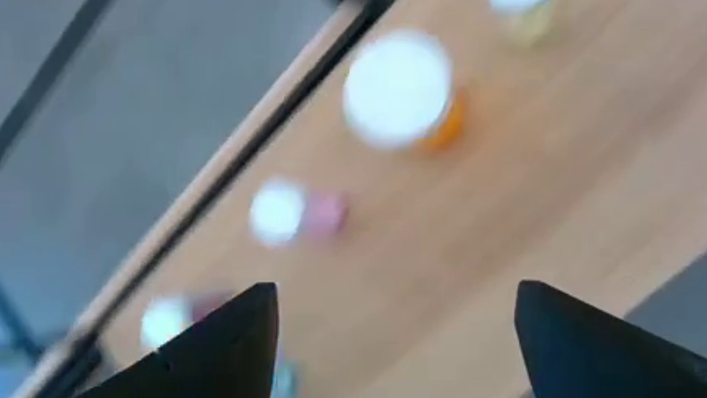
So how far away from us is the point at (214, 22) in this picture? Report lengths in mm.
Around 1446mm.

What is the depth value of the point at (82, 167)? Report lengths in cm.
Around 160.7cm.

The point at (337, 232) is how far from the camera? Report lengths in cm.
Around 30.3cm.

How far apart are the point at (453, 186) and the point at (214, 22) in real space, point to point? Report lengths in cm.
Around 132.5cm.

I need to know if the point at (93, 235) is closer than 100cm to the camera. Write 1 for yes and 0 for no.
0

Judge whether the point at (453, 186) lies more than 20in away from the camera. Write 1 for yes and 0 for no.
0

